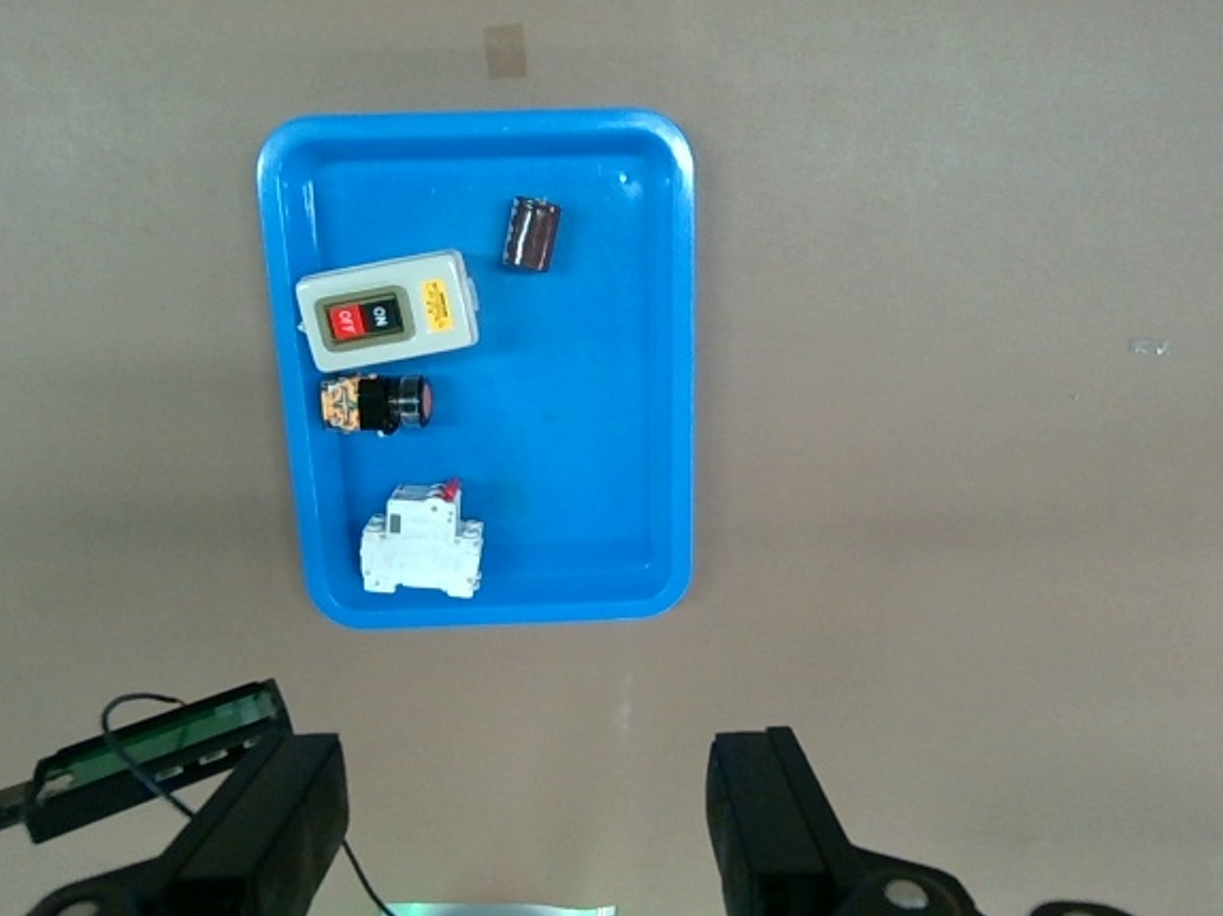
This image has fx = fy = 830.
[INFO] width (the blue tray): 10.2 inches
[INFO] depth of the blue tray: 22.3 inches
